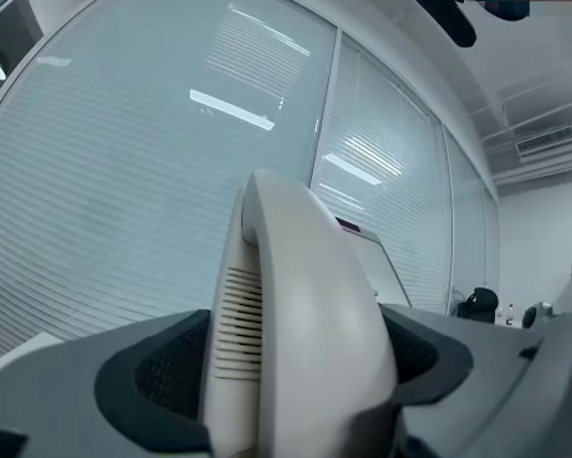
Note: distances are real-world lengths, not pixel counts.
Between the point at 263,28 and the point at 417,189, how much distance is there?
3.354 ft

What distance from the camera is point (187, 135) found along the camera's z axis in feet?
1.407

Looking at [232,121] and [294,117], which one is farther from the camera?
[294,117]

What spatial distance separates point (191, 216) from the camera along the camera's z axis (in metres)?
0.433

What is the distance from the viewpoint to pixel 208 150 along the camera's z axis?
452 millimetres

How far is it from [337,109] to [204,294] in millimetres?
776

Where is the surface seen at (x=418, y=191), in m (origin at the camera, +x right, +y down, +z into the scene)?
(0.677, -0.177, 0.860)

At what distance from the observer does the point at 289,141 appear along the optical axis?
0.559m

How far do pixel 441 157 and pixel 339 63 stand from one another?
943 millimetres

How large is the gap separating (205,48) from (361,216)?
0.789 meters

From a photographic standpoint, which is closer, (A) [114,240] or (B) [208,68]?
(A) [114,240]

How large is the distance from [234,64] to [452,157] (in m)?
1.585

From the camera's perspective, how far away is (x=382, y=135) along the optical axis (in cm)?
77.5

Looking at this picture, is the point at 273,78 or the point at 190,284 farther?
the point at 273,78

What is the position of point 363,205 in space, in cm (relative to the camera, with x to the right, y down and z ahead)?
(28.5, -8.2, 67.8)

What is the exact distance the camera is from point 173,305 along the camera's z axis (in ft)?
1.328

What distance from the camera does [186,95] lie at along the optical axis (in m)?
0.424

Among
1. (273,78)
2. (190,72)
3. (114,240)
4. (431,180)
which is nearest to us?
(114,240)

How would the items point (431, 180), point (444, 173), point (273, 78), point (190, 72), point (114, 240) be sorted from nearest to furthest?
point (114, 240), point (190, 72), point (273, 78), point (431, 180), point (444, 173)

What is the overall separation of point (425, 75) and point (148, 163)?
208.5 cm

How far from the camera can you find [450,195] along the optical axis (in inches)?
41.07

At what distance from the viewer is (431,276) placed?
2.844 feet

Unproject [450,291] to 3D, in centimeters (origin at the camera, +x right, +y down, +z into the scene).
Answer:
(98.2, 40.1, 94.4)
